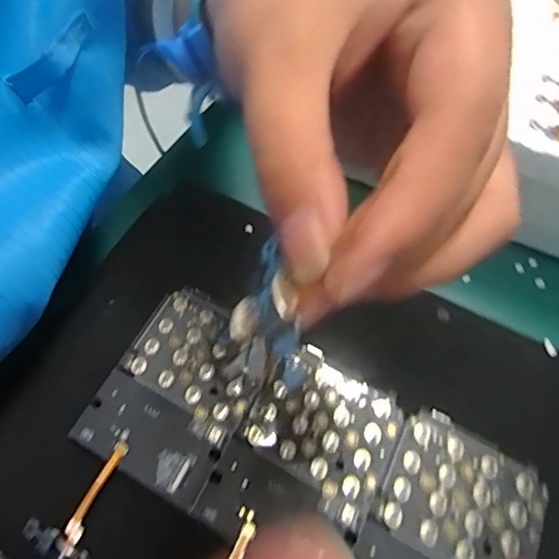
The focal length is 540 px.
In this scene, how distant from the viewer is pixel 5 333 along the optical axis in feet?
0.61

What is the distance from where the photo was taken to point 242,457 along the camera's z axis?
0.21 metres

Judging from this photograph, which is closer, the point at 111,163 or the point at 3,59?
the point at 3,59

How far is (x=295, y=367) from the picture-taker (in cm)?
23.5

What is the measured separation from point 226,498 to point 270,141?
5.66 inches

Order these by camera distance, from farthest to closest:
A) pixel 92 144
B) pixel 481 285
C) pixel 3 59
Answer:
1. pixel 481 285
2. pixel 92 144
3. pixel 3 59

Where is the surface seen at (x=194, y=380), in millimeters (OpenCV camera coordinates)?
(-36, 42, 227)

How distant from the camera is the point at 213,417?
220 mm

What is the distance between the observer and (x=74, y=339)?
23.1 cm

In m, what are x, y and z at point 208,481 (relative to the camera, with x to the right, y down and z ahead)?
(-0.028, 0.076, 0.209)

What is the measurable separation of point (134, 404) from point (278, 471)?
0.06 m

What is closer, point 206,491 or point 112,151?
point 206,491

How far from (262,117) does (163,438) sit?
0.468ft

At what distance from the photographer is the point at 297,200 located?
0.11 m

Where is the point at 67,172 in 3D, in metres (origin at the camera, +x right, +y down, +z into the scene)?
(-0.091, -0.046, 0.218)

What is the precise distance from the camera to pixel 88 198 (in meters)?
0.22

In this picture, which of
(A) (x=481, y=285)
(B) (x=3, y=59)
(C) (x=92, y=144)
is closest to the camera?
(B) (x=3, y=59)

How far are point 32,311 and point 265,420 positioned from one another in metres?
0.10

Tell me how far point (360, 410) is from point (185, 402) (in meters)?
0.07

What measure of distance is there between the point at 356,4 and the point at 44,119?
0.492 feet

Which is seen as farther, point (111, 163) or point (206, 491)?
point (111, 163)

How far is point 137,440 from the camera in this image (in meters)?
0.21

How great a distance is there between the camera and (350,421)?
227 millimetres
